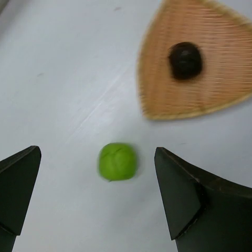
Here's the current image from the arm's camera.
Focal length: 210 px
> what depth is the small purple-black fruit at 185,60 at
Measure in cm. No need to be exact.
About 32 centimetres from the camera.
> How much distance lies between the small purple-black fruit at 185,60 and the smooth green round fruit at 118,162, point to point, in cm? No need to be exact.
Just about 19 centimetres.
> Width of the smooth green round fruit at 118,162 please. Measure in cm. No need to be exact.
I'd put it at 6 centimetres.
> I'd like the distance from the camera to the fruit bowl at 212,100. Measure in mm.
Its depth is about 342 millimetres.
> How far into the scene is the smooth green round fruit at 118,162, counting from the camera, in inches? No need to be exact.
That's 13 inches.
